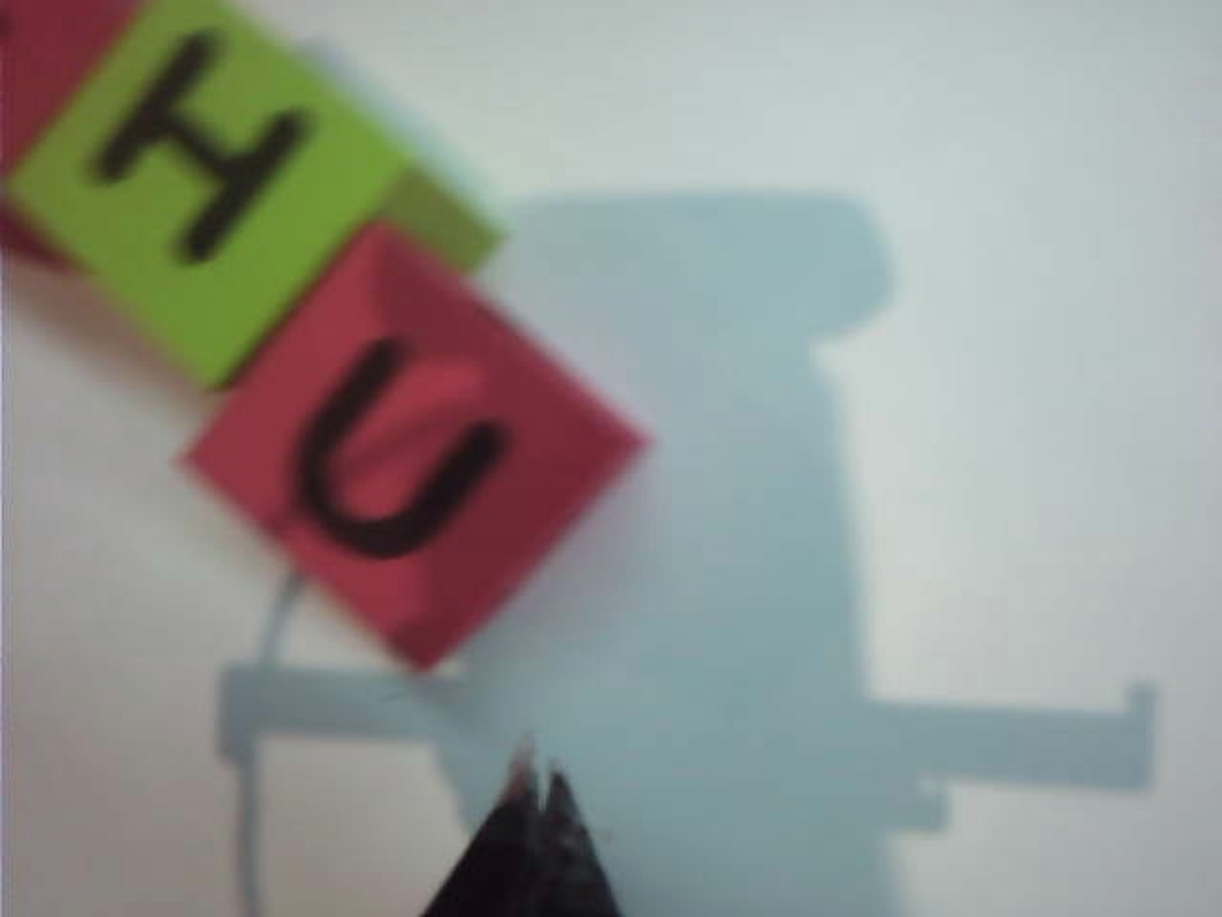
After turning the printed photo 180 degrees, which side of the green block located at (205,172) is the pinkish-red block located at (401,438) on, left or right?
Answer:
left
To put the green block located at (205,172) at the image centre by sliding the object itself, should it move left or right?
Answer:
right
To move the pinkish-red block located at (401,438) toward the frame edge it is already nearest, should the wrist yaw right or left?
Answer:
right
